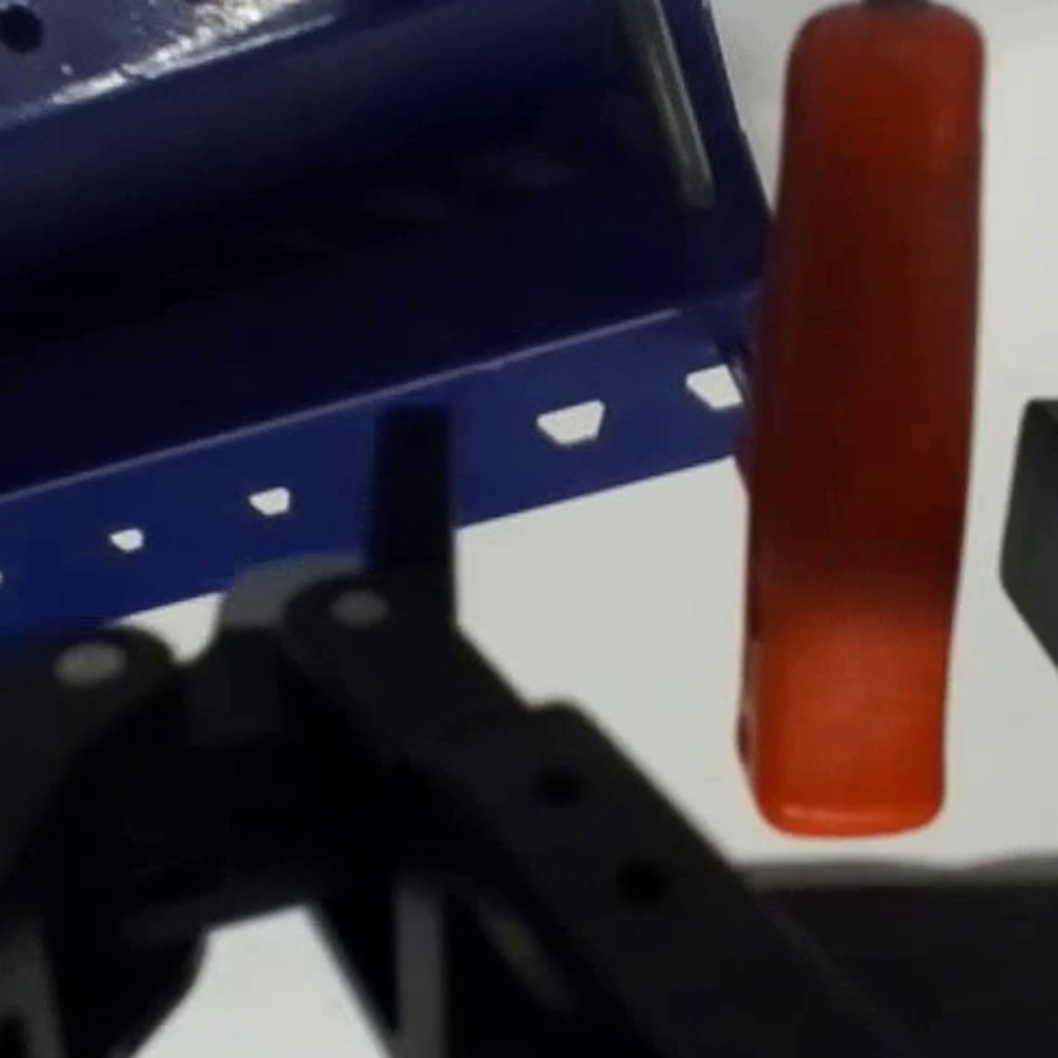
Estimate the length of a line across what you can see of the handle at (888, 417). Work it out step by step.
True size ≈ 2.2 cm
Edges: (749, 407), (970, 424)
Size in the image = sqrt((970 - 749)^2 + (424 - 407)^2) = 222 px
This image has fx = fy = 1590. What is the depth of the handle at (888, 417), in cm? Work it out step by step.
Distance from the camera = focal length * true size / size in the image = 1590 * 2.2 / 222 = 15.8 cm
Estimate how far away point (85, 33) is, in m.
0.201
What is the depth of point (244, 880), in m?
0.116
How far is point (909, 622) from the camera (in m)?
0.158
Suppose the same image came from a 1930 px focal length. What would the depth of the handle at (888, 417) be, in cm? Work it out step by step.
Distance from the camera = focal length * true size / size in the image = 1930 * 2.2 / 222 = 19.1 cm
